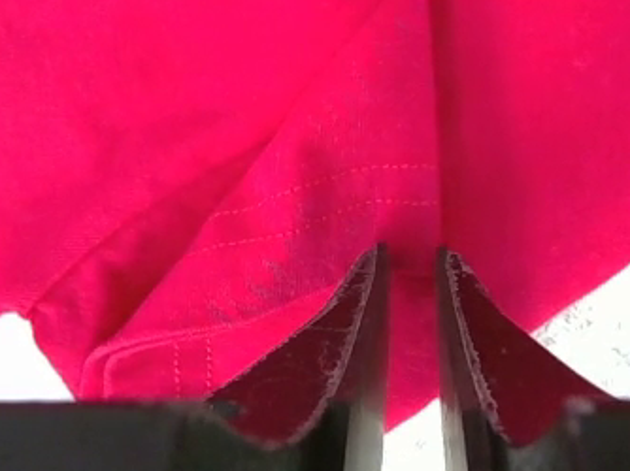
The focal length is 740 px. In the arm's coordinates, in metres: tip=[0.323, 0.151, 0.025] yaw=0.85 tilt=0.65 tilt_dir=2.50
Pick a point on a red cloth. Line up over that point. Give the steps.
Red cloth: pixel (208, 4)
Where the gripper would land: (412, 261)
Gap right in the image: about -0.041 m
Gap up in the image: about 0.052 m
Image right, in the arm's axes = (cos(yaw), sin(yaw)) = (cos(0.85), sin(0.85)) = (0.660, 0.751)
Image up, in the arm's axes = (-sin(yaw), cos(yaw)) = (-0.751, 0.660)
Move = gap right * image right + gap up * image up = -0.041 * (0.660, 0.751) + 0.052 * (-0.751, 0.660) = (-0.066, 0.004) m
Target = tip + move = (0.323, 0.151) + (-0.066, 0.004) = (0.257, 0.155) m
Length of the move = sqrt((-0.066)^2 + 0.004^2) = 0.066 m
Lined up before the move (within 0.02 m)? 0.066 >= 0.02, so no
